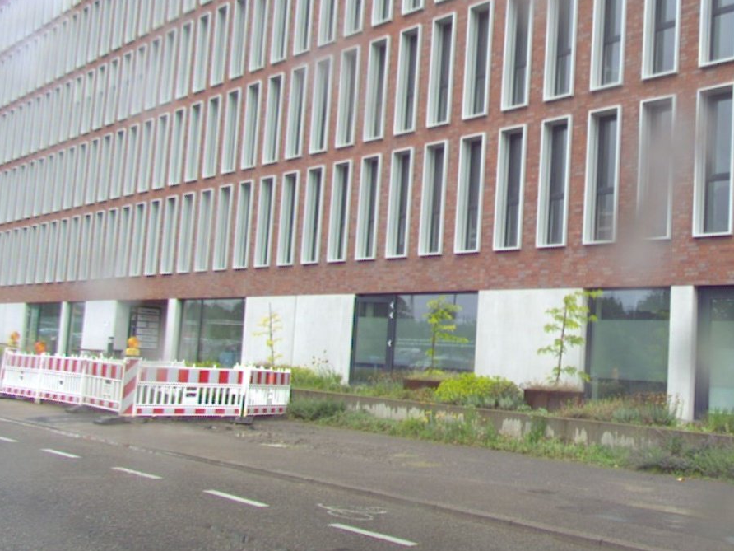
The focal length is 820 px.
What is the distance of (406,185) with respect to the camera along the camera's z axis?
76.6ft

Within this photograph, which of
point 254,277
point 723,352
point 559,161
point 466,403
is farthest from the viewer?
point 254,277

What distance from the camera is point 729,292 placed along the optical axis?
14.9 metres

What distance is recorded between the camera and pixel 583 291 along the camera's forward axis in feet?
50.1

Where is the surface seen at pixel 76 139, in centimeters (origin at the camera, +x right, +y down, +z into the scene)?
(-1346, -623, 4162)

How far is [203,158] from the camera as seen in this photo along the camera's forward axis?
31.6 m

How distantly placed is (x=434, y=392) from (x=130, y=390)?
5829mm

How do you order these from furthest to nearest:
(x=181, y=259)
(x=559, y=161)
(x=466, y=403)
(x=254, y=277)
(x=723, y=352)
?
(x=181, y=259), (x=254, y=277), (x=559, y=161), (x=466, y=403), (x=723, y=352)

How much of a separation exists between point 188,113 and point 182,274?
6124 mm

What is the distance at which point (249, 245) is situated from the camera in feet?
93.2

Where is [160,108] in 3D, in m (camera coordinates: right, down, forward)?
(-8.17, -6.55, 35.10)

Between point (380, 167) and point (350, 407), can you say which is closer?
point (350, 407)

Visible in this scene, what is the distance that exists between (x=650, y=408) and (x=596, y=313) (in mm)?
4540

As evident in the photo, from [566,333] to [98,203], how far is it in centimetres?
2696

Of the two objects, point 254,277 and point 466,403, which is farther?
point 254,277

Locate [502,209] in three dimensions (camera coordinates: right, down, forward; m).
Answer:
(3.29, -1.56, 19.75)

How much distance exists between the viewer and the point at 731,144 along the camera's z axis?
16885mm

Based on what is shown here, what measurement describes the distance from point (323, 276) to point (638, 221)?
11.0m

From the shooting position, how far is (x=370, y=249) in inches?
923

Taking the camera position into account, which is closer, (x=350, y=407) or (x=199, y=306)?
(x=350, y=407)

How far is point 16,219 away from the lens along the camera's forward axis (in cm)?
4703

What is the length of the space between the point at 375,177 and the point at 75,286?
21.3 m

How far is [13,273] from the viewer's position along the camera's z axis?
1829 inches
